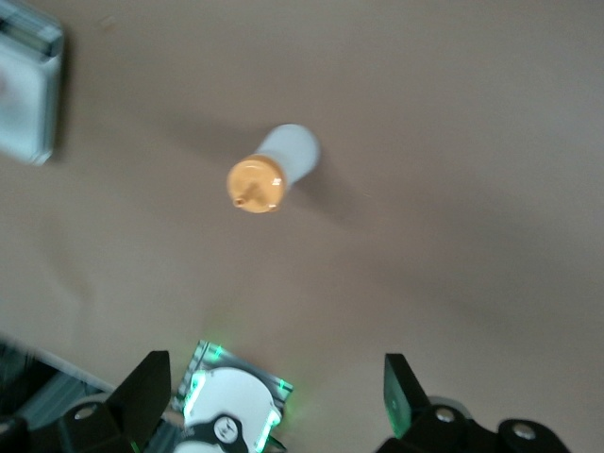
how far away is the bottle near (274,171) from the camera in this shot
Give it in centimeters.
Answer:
33.7 cm
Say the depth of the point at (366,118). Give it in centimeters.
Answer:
44.9 cm
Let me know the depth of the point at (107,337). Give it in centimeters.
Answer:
71.9 cm
